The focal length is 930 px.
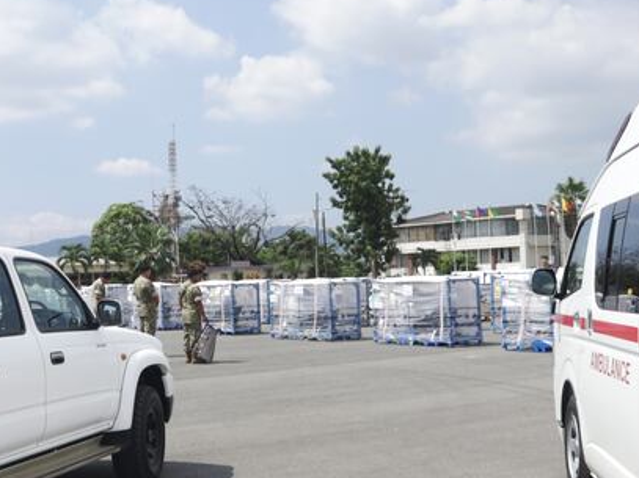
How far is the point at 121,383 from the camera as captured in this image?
7.18 m

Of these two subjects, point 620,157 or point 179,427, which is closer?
point 620,157

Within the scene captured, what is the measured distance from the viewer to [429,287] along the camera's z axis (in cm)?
2148

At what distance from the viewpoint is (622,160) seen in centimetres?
589

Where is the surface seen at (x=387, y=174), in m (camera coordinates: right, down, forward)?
(3.52, -3.35, 49.38)

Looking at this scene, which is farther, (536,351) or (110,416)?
(536,351)

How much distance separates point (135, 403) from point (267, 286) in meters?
21.2

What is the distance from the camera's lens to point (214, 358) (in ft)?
66.0

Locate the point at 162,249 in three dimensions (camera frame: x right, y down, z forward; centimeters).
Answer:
(-1279, 91, 7560)

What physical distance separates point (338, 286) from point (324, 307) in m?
0.70

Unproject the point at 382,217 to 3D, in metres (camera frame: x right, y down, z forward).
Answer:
(3.27, -1.13, 49.18)

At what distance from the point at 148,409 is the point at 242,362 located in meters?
11.4

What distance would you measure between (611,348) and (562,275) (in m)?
1.89

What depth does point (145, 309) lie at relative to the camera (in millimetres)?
19280

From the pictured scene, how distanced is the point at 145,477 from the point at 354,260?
43141 millimetres

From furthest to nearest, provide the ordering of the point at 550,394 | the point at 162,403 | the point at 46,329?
the point at 550,394, the point at 162,403, the point at 46,329

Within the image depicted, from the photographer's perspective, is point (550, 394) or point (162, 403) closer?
point (162, 403)

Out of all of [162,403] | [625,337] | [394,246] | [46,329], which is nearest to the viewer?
[625,337]

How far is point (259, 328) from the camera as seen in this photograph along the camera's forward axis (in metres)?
29.5

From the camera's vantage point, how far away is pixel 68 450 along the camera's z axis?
6345 mm

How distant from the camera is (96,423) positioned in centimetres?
680

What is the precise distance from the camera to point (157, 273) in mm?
74665

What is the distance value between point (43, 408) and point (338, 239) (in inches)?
1734
